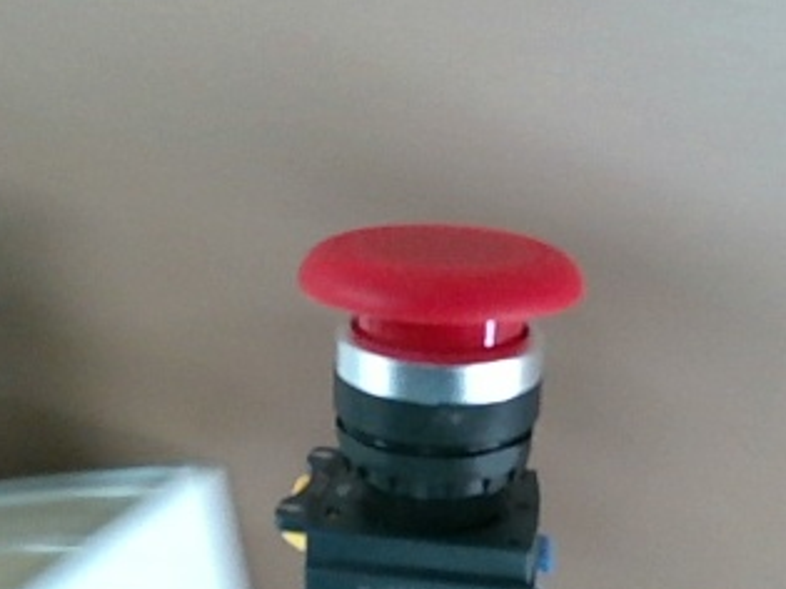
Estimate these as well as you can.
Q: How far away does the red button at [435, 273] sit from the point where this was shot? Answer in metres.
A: 0.13 metres
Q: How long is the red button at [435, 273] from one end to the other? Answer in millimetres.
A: 38 millimetres
